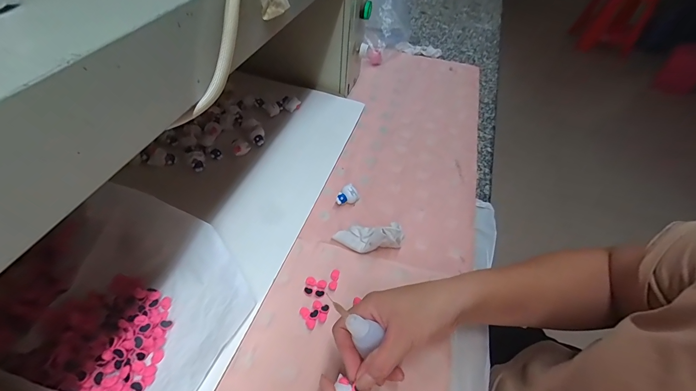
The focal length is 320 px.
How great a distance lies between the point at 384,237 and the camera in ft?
1.252

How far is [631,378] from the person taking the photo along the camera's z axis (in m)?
0.219

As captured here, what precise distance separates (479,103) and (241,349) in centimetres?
60.3

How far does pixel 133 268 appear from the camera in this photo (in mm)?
344

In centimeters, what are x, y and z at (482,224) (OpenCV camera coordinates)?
(18.8, 4.0, 44.5)

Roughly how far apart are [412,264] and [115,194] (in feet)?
1.142

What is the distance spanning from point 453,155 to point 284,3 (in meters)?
0.359

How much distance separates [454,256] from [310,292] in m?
0.188

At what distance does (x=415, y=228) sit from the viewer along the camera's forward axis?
429 millimetres

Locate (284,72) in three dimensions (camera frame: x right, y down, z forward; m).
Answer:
(-0.124, -0.243, 0.626)

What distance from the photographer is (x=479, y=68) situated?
29.02 inches

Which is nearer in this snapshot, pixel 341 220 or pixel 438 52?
pixel 341 220

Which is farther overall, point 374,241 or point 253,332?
point 374,241

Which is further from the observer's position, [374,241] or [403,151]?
[403,151]

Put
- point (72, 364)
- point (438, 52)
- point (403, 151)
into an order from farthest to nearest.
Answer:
1. point (438, 52)
2. point (403, 151)
3. point (72, 364)

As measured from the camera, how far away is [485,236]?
43.0 cm

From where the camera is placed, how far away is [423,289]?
305 mm

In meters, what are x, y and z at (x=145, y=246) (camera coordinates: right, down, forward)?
(-0.223, 0.056, 0.351)

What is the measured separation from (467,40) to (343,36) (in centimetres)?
47.5

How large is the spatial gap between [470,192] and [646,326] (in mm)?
267

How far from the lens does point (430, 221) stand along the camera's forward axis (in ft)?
1.444

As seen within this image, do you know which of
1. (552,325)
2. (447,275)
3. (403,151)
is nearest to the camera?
(552,325)

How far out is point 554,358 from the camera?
0.368 m
